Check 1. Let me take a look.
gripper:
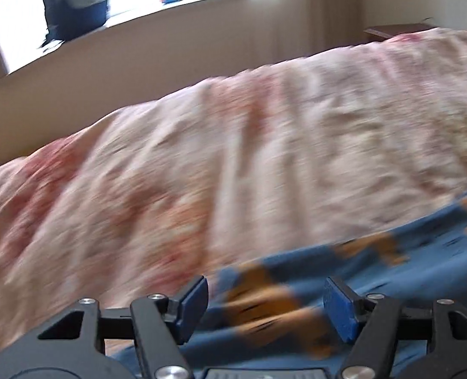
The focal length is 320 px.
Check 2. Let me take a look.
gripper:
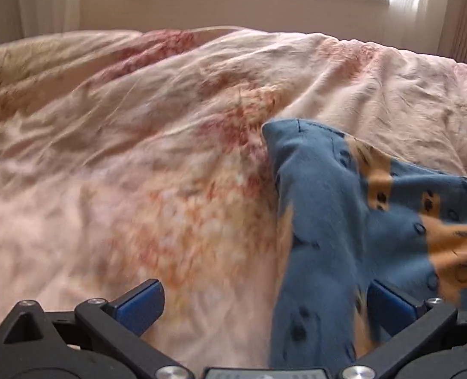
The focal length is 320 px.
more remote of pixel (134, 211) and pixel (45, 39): pixel (45, 39)
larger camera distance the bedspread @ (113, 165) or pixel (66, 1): pixel (66, 1)
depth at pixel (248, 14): 1.4 m
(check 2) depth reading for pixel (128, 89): 0.3 m
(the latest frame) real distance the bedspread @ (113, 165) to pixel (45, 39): 0.3 m
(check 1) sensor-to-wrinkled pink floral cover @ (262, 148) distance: 0.3 m
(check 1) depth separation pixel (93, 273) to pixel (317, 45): 1.3 m
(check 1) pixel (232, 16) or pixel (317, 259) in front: pixel (317, 259)
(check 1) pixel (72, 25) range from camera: 1.3 m
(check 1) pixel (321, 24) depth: 1.4 m
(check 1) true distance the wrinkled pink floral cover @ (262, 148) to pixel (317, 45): 1.4 m
